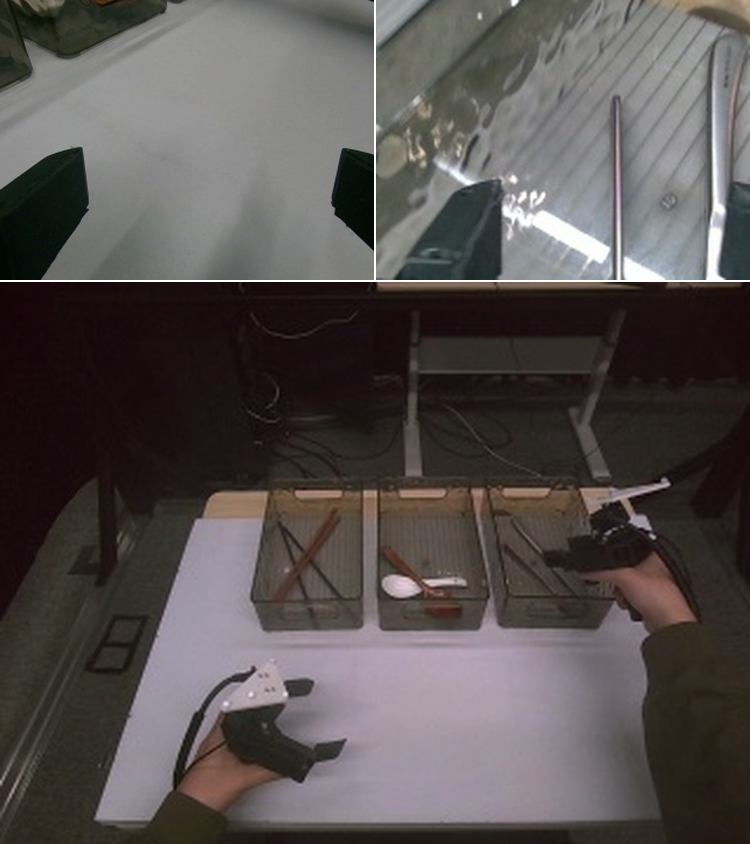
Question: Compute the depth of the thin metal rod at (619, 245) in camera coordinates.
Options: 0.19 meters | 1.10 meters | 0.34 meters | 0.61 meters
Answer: 0.19 meters

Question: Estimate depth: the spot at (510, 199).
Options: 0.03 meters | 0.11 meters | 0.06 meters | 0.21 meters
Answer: 0.21 meters

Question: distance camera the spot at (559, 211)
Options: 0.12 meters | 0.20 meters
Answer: 0.20 meters

